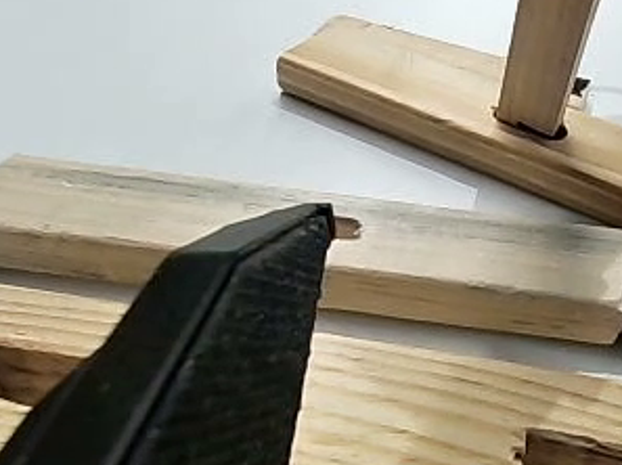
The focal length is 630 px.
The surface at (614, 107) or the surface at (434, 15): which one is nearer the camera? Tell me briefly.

the surface at (614, 107)

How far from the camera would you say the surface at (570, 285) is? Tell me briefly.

Close to 7.0 inches.

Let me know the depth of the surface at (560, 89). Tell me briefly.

Estimated at 8.5 inches.

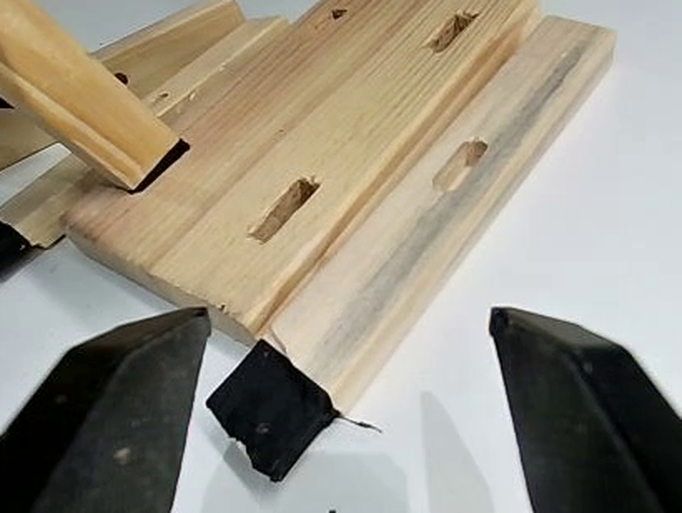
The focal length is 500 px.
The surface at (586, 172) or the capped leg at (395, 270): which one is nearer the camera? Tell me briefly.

the capped leg at (395, 270)

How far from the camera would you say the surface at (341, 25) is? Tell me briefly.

Close to 11.6 inches.

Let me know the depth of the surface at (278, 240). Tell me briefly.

Estimated at 7.6 inches.

